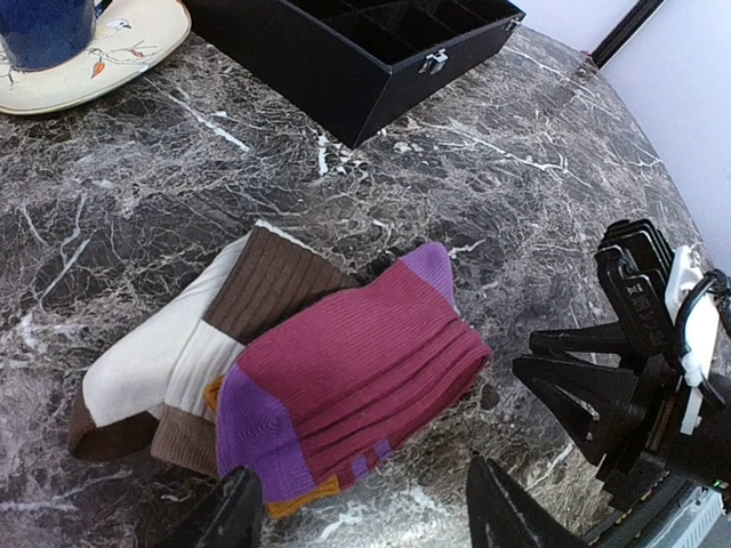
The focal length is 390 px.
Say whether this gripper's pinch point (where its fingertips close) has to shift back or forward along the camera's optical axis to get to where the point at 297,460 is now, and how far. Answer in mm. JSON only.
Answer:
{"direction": "forward", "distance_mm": 69}

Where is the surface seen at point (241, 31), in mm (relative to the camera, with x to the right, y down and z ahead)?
(-91, -193, 260)

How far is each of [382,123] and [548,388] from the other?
0.740 feet

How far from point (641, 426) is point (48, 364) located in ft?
0.962

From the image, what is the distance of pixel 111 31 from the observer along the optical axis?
0.247 m

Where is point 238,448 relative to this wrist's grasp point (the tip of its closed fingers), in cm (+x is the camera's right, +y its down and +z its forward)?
(-5.2, 2.1, 5.9)

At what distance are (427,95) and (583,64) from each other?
54.6 cm

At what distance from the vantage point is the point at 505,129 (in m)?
0.374

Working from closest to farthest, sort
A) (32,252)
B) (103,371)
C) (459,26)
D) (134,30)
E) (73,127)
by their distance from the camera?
(103,371) → (32,252) → (73,127) → (134,30) → (459,26)

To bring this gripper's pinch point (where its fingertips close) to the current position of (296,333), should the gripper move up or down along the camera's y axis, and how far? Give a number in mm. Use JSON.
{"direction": "up", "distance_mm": 24}

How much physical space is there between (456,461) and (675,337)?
0.143 metres

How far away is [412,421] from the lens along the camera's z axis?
0.189m

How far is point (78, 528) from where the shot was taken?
0.129m

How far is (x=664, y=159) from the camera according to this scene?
0.596 meters

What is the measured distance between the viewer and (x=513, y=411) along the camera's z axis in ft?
0.776

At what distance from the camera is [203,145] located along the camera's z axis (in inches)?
9.60

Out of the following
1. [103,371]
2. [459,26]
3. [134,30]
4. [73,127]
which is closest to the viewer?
[103,371]

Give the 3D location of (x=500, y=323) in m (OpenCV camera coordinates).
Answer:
(0.102, 0.034, 0.263)

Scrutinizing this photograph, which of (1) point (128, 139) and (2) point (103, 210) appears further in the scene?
(1) point (128, 139)

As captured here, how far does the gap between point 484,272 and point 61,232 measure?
285mm

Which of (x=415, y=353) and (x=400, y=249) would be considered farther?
(x=400, y=249)

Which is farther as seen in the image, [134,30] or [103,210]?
[134,30]

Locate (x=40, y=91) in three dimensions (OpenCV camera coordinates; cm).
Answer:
(-23.3, -13.6, 20.2)

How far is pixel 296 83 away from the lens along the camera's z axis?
0.270m

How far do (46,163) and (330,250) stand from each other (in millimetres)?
205

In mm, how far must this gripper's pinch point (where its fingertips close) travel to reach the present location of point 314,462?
80

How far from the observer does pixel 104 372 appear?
150mm
